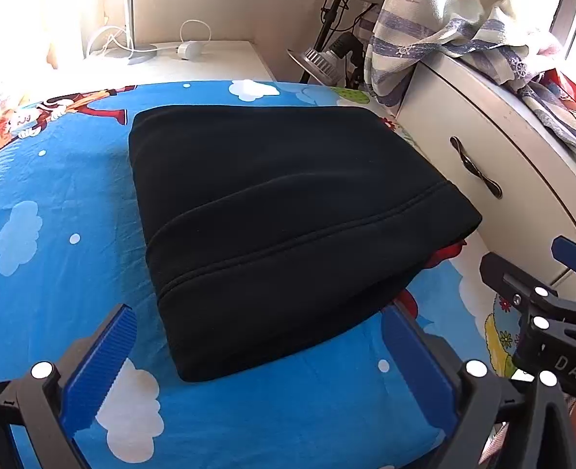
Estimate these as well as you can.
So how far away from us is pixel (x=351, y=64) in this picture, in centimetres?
It's 70.7 cm away.
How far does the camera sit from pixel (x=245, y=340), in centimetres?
Roughly 17.3 cm.
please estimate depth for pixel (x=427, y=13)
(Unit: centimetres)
Pixel (x=427, y=13) sits about 35.9 cm away.
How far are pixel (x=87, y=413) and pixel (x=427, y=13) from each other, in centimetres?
approx 59.3 cm
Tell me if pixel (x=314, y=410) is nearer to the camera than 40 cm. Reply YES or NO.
YES
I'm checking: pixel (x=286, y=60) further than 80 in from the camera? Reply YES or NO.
NO
